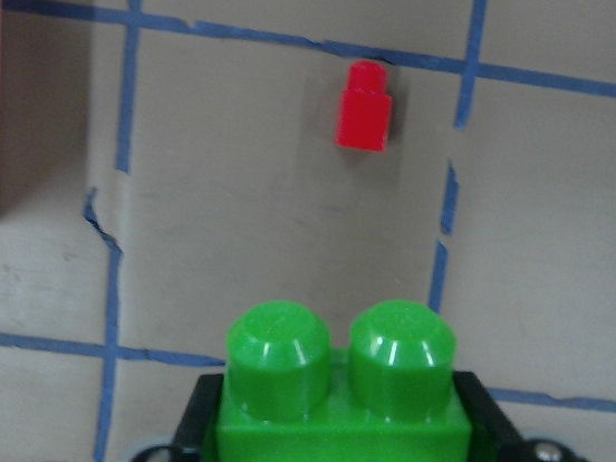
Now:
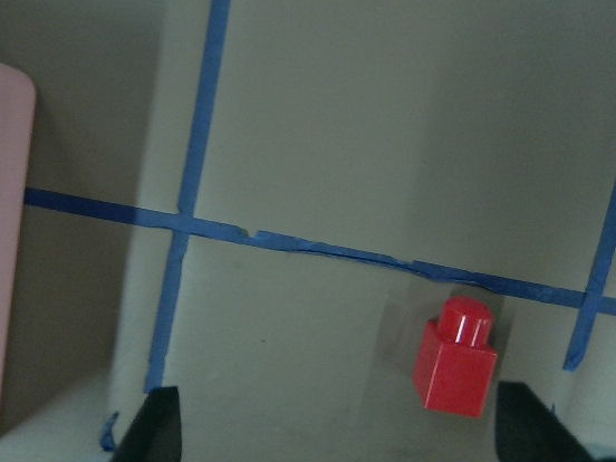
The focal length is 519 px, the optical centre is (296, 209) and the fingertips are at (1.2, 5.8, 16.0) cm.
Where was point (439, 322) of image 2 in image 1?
[346, 82]
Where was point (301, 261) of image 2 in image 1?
[233, 45]
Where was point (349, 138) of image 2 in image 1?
out of view
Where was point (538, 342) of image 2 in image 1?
[431, 103]
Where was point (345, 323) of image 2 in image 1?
[274, 97]
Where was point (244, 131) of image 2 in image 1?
out of view
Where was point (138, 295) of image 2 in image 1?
[103, 83]
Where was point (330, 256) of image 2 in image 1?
[256, 39]
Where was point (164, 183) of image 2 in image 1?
out of view
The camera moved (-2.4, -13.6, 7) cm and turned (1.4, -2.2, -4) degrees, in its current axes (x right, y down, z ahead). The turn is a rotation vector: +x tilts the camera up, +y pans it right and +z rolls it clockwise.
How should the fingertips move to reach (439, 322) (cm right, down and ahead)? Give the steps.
Same point in image 1: (346, 82)
Lens distortion: small
Without the rotation = (346, 82) rotated by (-1.4, 2.2, 4) degrees = (374, 99)
Parallax in y = 99 - 322 = -223 px
Pixels from centre = 99 - 209 = -110 px
Depth = (focal length × move down - pixels from centre × move ahead) / parallax = (519 × (-13.6) - (-110) × 7) / (-223) = (-7058.4 - (-770)) / (-223) = -6288.4 / (-223) = 28.2 cm
Right of the camera = (x - centre x) × depth / focal length = (439 - 296) × 28.2 / 519 = 7.8 cm
Down from the camera = (y - centre y) × depth / focal length = (322 - 209) × 28.2 / 519 = 6.1 cm
From the fingertips = (right, down, depth) - fingertips = (7.8, 6.1, 28.2) - (1.2, 5.8, 16.0) = (6.6, 0.3, 12.2) cm
If I closed now, would that point be between the fingertips? no
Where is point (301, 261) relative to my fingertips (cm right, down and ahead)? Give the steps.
Same point in image 1: (233, 45)
Lens distortion: small
Without the rotation = (233, 45) rotated by (-1.4, 2.2, 4) degrees = (265, 56)
Parallax in y = 56 - 261 = -205 px
Pixels from centre = 56 - 209 = -153 px
Depth = (focal length × move down - pixels from centre × move ahead) / parallax = (519 × (-13.6) - (-153) × 7) / (-205) = (-7058.4 - (-1071)) / (-205) = -5987.4 / (-205) = 29.2 cm
Right of the camera = (x - centre x) × depth / focal length = (301 - 296) × 29.2 / 519 = 0.3 cm
Down from the camera = (y - centre y) × depth / focal length = (261 - 209) × 29.2 / 519 = 2.9 cm
From the fingertips = (right, down, depth) - fingertips = (0.3, 2.9, 29.2) - (1.2, 5.8, 16.0) = (-0.9, -2.9, 13.2) cm
If I closed now, would that point be between the fingertips? no
